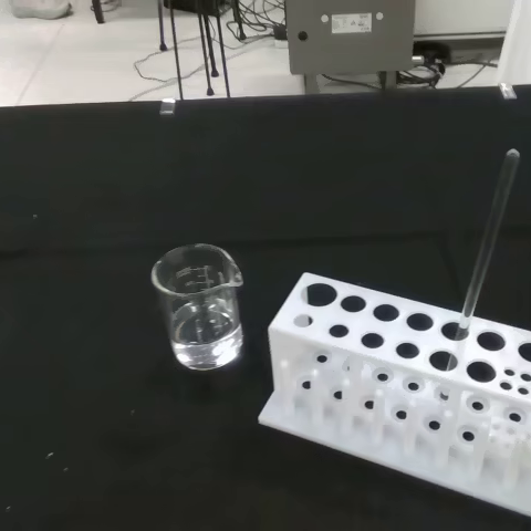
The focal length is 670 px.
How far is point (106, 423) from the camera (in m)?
0.578
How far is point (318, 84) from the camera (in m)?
2.655
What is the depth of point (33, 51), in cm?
286.0
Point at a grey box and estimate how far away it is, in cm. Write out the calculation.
Location: (351, 31)
Endpoints: (289, 37), (413, 37)
Span in the image = 413 - 289 = 124 px
True span ≈ 44.4 cm
Depth = focal length × true span / span in the image = 670 × 44.4 / 124 = 239.9 cm
